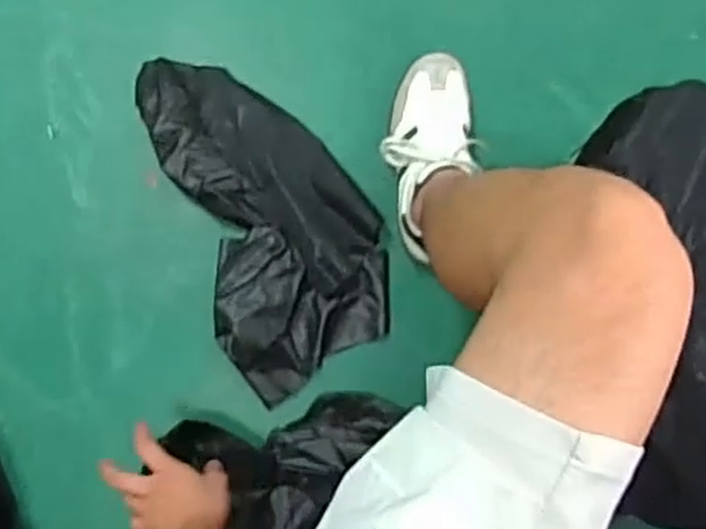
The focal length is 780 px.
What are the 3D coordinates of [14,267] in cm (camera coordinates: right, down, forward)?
(-44.1, 0.4, 99.1)

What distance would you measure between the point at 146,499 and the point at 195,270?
0.298m

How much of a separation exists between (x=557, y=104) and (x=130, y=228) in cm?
58.1

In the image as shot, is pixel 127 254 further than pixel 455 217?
Yes

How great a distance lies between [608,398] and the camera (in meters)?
0.475

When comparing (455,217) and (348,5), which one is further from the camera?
(348,5)

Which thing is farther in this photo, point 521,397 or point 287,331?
point 287,331

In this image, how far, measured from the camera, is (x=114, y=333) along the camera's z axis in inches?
38.48

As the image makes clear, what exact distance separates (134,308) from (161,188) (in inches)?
6.20

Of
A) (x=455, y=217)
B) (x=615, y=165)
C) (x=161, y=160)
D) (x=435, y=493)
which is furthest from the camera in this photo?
(x=161, y=160)

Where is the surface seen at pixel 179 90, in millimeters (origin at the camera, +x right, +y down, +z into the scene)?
(-222, -223, 988)

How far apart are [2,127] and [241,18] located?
35.1cm

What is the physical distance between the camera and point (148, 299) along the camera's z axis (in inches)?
38.58

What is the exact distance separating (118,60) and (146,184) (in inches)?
6.85

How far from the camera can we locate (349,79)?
100.0cm

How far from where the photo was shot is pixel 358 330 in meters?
0.975

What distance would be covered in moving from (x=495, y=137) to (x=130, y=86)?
0.488 metres

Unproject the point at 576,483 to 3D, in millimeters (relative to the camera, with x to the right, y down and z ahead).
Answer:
(132, 130, 470)

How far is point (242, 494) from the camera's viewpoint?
3.021 ft

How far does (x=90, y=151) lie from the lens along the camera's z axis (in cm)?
100.7

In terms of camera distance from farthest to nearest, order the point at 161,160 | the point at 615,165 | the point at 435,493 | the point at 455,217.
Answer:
1. the point at 161,160
2. the point at 615,165
3. the point at 455,217
4. the point at 435,493

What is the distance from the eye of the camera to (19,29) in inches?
40.66

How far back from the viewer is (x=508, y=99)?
1035 mm
